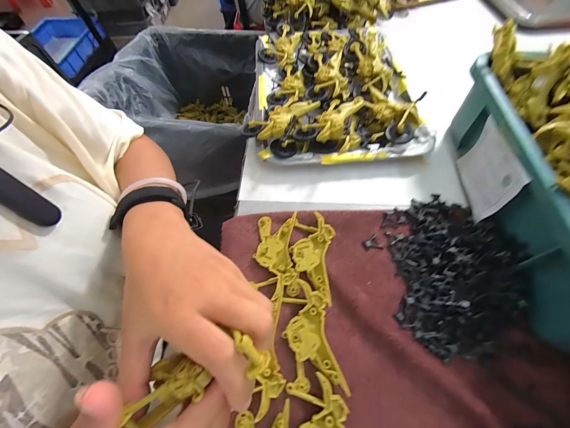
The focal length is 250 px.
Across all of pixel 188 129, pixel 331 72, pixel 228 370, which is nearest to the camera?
pixel 228 370

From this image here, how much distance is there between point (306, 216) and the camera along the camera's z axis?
320 mm

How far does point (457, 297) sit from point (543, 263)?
8.0 centimetres

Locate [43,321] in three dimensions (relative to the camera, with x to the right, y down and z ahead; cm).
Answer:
(-17.8, 7.9, 18.3)

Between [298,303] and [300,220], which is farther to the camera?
[300,220]

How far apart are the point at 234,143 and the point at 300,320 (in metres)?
0.522

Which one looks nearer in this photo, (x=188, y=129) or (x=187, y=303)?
(x=187, y=303)

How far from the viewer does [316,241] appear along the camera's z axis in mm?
298

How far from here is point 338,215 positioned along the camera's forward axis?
316 mm

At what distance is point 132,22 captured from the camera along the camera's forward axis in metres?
1.874

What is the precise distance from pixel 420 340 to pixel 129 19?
8.588 ft

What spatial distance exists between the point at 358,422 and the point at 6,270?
0.293 meters

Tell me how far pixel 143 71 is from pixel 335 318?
0.875 metres

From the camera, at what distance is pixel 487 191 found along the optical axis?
293 mm

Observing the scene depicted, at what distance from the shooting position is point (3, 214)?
165 millimetres

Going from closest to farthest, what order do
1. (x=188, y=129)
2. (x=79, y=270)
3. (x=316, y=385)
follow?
(x=79, y=270) → (x=316, y=385) → (x=188, y=129)

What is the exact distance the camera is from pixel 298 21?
518 millimetres

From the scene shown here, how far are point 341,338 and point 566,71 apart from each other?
381mm

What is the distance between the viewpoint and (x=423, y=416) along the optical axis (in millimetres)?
220

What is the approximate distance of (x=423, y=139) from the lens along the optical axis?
36.3 centimetres

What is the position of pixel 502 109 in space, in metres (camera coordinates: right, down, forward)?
(0.234, -0.112, 0.267)

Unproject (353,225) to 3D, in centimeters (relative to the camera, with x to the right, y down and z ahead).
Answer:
(8.6, 1.4, 31.0)

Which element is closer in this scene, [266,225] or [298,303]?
[298,303]
